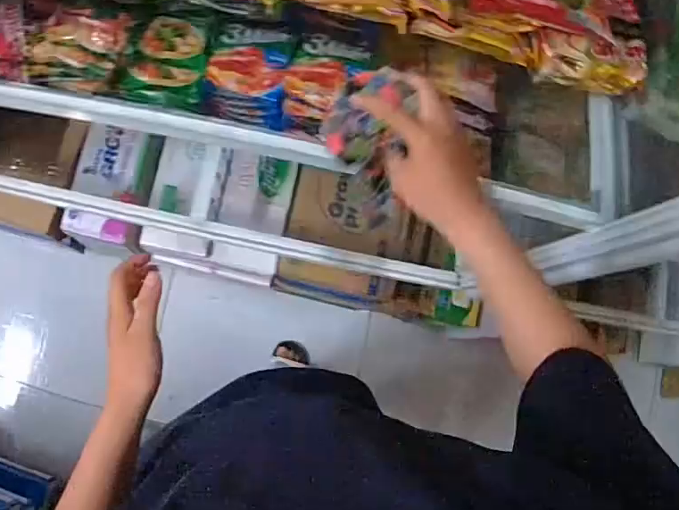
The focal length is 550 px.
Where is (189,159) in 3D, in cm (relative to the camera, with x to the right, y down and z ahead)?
(-26.9, -17.2, 95.3)

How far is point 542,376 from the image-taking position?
0.375m

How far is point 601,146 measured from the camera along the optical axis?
1.750 ft

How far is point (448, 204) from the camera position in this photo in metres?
0.414

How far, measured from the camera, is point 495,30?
0.486 meters

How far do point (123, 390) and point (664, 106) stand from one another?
1.881 feet

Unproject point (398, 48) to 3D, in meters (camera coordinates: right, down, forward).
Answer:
(0.100, -0.309, 0.797)

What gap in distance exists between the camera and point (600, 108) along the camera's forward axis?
539 millimetres

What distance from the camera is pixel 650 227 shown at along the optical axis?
465 mm

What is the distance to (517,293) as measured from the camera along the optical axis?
0.407 m

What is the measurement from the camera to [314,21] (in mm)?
669

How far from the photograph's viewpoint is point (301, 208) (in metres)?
1.003

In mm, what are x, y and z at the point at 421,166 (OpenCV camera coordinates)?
(64, -66, 415)
